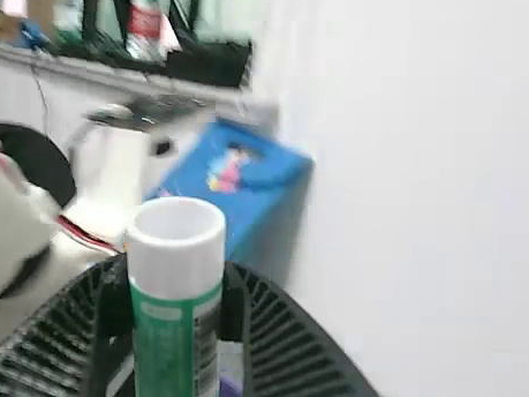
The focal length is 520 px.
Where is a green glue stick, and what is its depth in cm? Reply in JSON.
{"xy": [173, 343], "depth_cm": 11.5}
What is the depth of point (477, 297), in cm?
48.3
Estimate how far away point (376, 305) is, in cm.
56.4
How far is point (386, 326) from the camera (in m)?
0.553
